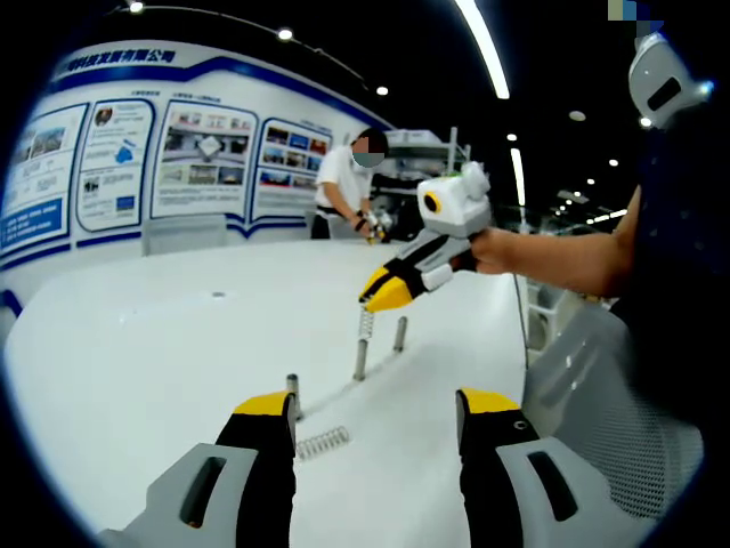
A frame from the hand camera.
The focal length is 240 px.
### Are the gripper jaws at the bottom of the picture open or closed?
They are open, with a wide gap between them.

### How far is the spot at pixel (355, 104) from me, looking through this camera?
265.3 cm

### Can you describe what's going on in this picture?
In a room with display posters on the wall, someone uses a hand-held gripper with yellow tips to hold a spring over a metal pin on a white table, while another person in a white shirt stands in the background.

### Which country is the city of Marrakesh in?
Marrakesh is in Morocco.

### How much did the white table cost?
I can't tell what the table cost from a photo.

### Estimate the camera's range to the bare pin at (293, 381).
19.9 cm

